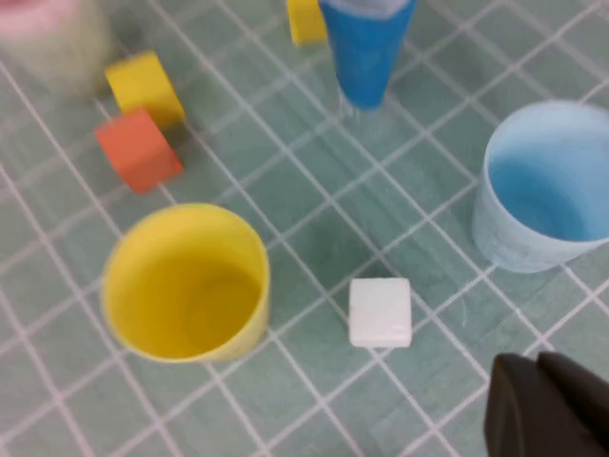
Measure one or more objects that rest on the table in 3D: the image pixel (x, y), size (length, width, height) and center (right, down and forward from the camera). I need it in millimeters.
yellow cup: [186, 283], [77, 74, 88], [-53, 40, 309] mm
orange cube: [132, 143], [37, 36, 37], [-107, -49, 377] mm

